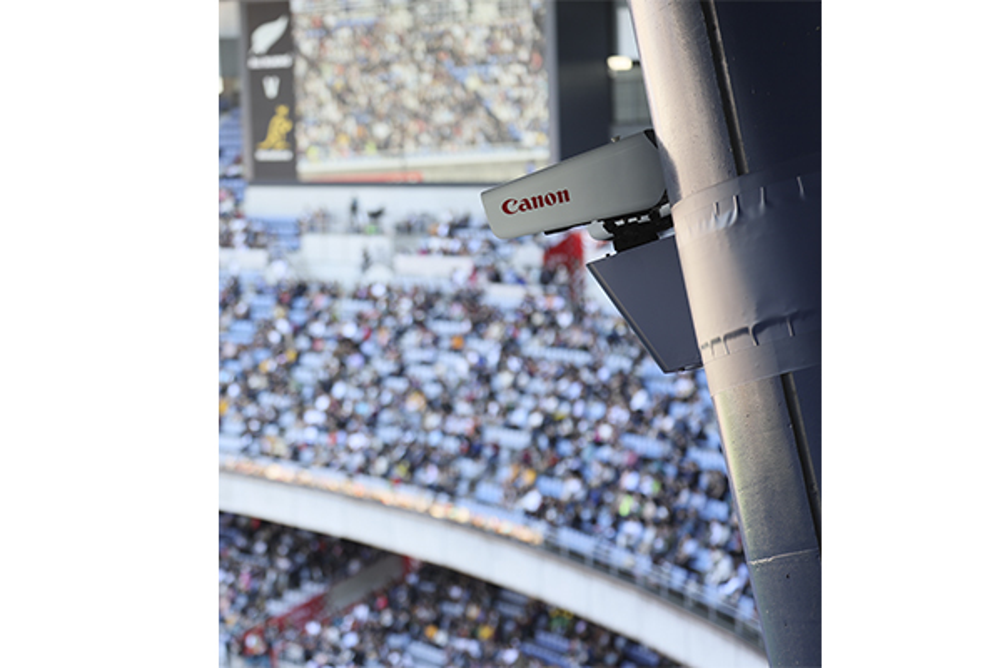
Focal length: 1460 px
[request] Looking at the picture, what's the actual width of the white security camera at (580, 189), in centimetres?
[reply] Around 14.0 centimetres across.
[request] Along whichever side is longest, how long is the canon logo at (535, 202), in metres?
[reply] Looks like 0.153 metres.
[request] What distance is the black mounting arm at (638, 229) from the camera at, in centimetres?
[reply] I'd say 312.1 centimetres.
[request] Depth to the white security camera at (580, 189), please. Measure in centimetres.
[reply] Around 307.2 centimetres.
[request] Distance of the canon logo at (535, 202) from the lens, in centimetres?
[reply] Roughly 316.1 centimetres from the viewpoint.
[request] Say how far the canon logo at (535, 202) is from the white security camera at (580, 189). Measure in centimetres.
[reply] Roughly 13.0 centimetres.
